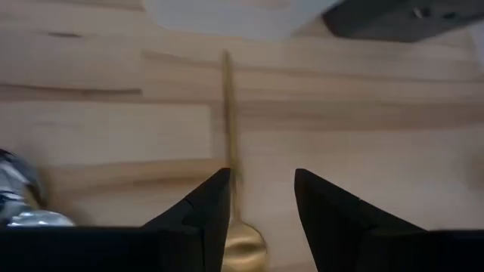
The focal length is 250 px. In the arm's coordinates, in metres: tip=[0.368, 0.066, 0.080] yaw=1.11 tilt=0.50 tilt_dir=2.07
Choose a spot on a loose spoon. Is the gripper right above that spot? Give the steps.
Loose spoon: pixel (244, 247)
Going straight down, the gripper lands at: (222, 167)
Gap right in the picture ≈ 0.016 m
Gap up in the picture ≈ -0.061 m
Picture right, in the arm's axes = (cos(yaw), sin(yaw)) = (cos(1.11), sin(1.11)) = (0.445, 0.896)
Picture up, in the arm's axes = (-sin(yaw), cos(yaw)) = (-0.896, 0.445)
Move = gap right × picture right + gap up × picture up = 0.016 × (0.445, 0.896) + (-0.061) × (-0.896, 0.445) = (0.062, -0.013) m
Goal = tip + move = (0.368, 0.066) + (0.062, -0.013) = (0.430, 0.053) m
Length of the move = √(0.062² + (-0.013)²) = 0.063 m
Lined up (within 0.02 m)? 0.063 ≥ 0.02, so no
